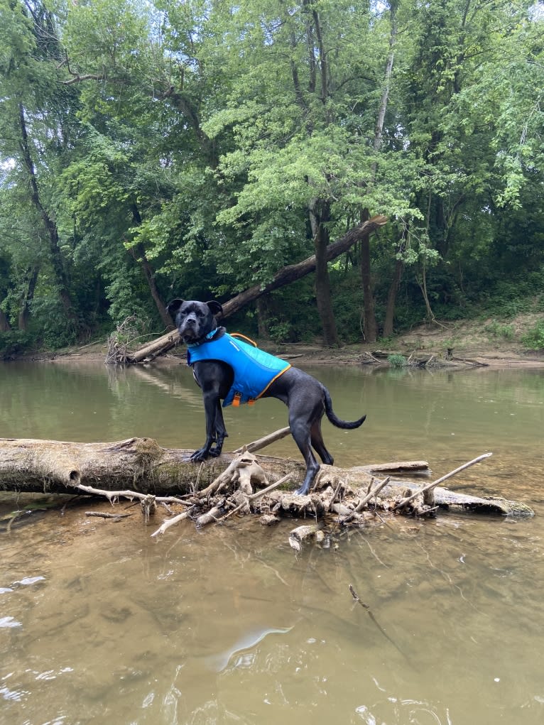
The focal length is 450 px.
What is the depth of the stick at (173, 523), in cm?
341.8
